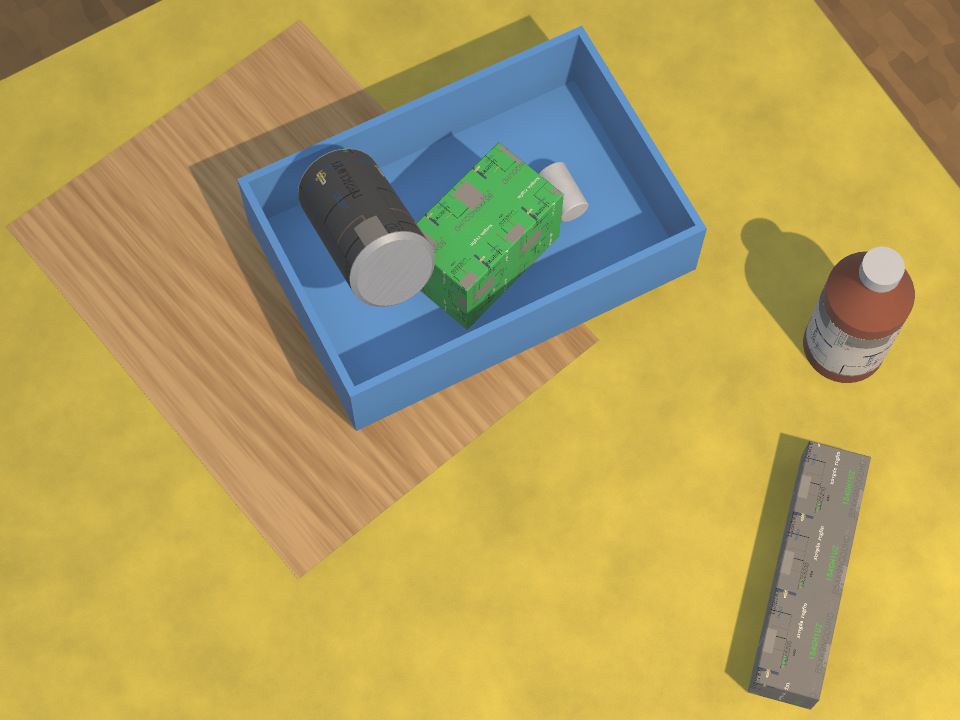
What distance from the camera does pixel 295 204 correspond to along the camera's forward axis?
1500 mm

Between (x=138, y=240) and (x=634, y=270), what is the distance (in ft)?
1.307

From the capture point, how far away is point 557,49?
4.868 feet

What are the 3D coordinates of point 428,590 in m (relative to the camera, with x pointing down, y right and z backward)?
(0.172, -0.038, -1.391)

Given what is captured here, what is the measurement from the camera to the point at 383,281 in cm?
134.9

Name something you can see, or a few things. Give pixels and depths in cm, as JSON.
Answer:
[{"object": "can", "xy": [366, 228], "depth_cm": 133.8}, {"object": "box", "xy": [809, 576], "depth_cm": 135.8}]

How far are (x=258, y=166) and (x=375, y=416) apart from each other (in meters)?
0.242

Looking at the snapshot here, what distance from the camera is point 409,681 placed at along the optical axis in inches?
53.79

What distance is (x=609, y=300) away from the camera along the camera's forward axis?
1.453 meters

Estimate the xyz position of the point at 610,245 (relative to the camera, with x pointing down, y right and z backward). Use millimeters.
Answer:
(-91, 104, -1491)

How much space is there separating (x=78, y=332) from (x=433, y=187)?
0.304 m

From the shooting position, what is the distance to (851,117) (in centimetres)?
153.9

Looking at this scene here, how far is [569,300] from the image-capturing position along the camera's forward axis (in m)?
1.410

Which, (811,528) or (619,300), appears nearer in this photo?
(811,528)

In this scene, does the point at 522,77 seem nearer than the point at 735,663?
No

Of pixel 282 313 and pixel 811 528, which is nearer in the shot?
pixel 811 528

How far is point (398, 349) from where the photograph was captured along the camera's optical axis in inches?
57.39

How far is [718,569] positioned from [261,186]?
456 millimetres
